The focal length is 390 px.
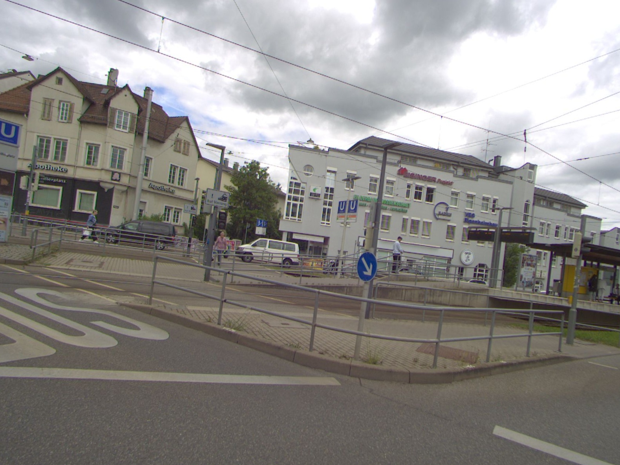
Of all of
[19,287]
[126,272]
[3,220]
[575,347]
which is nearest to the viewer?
[19,287]

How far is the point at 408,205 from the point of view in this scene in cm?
3705

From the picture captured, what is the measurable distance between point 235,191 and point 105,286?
36397 mm

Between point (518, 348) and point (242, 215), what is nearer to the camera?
point (518, 348)

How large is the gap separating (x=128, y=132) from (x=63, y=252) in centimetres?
2208

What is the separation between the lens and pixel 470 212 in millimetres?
38327

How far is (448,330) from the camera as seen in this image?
9.27 meters

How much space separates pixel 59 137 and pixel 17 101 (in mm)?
4747

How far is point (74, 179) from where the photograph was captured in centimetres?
3290

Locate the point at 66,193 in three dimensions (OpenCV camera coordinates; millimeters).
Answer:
(-20102, -3130, 32799)

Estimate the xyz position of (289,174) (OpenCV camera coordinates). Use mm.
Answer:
(-1850, -4950, 35112)

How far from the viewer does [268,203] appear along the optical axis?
46844 mm

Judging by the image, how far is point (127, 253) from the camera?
17891 millimetres

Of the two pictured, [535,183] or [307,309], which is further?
[535,183]

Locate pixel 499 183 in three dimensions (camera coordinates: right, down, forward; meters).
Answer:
(19.28, -4.74, 38.94)

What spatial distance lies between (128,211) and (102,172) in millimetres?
3792

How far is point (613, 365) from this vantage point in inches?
312

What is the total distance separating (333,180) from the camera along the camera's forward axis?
118 ft

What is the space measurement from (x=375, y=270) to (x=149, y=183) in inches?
1377

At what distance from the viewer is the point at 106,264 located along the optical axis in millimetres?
13081

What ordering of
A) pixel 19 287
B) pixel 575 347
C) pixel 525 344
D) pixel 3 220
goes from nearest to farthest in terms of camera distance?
pixel 19 287
pixel 525 344
pixel 575 347
pixel 3 220

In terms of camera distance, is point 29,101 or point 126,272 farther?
point 29,101

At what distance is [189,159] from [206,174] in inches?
465
